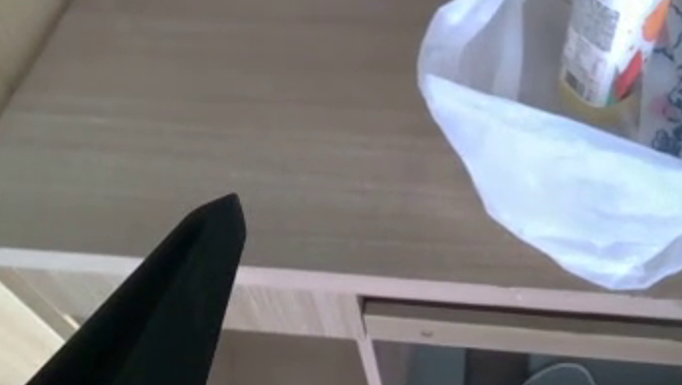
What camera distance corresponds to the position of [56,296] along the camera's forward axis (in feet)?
1.963

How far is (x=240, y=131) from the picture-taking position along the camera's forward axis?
1.840ft

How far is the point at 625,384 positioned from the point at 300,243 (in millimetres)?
839

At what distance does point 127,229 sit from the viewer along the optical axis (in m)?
0.510

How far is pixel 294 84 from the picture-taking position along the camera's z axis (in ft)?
1.935

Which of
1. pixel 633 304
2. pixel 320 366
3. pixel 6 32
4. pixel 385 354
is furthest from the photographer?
pixel 320 366

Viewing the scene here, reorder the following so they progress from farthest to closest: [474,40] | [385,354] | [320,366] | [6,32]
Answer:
[320,366]
[385,354]
[6,32]
[474,40]

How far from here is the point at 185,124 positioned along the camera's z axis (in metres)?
0.572

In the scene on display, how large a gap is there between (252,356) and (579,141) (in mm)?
797

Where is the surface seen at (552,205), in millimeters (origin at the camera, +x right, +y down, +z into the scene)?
(134, 8, 409)

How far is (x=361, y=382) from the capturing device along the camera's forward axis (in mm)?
1030

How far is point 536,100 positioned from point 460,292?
18.5cm

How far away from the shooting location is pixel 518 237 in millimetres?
437

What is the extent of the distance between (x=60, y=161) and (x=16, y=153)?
40 millimetres

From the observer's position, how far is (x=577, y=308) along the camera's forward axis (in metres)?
0.448

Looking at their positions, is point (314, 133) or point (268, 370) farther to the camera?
point (268, 370)

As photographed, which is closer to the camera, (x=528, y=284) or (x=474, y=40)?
(x=528, y=284)

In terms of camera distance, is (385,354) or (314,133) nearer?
(314,133)

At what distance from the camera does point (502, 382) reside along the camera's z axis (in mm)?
1104

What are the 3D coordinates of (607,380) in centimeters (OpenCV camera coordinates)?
(46.1, 32.7, 108.0)

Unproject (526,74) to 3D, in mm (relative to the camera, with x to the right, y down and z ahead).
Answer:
(155, -99, 549)

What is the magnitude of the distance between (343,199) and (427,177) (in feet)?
0.219

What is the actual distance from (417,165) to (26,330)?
19.76 inches
